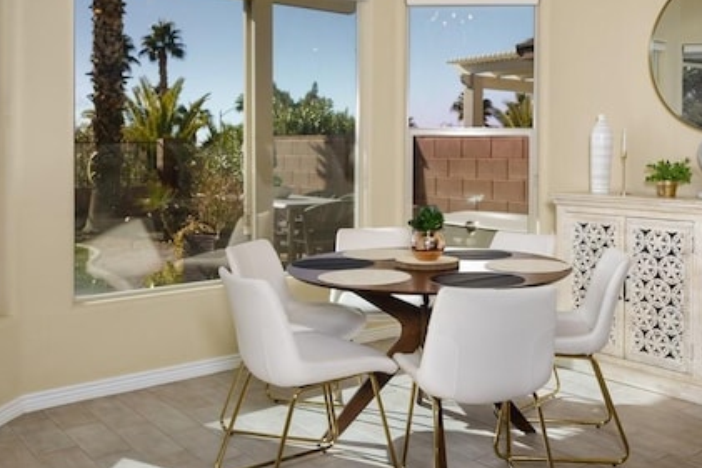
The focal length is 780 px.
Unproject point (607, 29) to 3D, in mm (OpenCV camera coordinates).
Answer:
(1620, -1294, 4748)

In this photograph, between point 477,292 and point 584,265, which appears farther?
point 584,265

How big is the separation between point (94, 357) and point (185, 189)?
1046 millimetres

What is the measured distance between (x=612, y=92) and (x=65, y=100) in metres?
3.17

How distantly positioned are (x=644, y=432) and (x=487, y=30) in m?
2.83

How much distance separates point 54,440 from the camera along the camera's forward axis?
3.56 m

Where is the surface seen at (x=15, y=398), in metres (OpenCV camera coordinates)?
(-1.60, 0.79, 3.90)

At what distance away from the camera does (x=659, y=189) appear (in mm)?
4261

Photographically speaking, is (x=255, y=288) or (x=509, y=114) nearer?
(x=255, y=288)

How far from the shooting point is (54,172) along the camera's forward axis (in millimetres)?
3996

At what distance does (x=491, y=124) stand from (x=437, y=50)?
24.5 inches

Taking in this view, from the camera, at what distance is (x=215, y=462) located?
3237 mm

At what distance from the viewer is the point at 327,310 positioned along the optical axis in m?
3.88

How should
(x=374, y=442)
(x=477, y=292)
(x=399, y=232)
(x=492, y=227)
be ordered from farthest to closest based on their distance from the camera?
(x=492, y=227)
(x=399, y=232)
(x=374, y=442)
(x=477, y=292)

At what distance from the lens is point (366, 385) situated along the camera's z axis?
3.47m

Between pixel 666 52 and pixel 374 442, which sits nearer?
pixel 374 442

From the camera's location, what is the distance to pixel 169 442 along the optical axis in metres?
3.51

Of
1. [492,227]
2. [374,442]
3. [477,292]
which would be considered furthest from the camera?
[492,227]

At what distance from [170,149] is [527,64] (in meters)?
2.40

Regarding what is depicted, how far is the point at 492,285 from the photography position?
2.93 m

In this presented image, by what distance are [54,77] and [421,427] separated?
2.48 meters

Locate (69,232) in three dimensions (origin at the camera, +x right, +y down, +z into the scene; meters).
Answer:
(-1.42, -0.01, 4.07)

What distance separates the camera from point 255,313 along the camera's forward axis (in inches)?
111
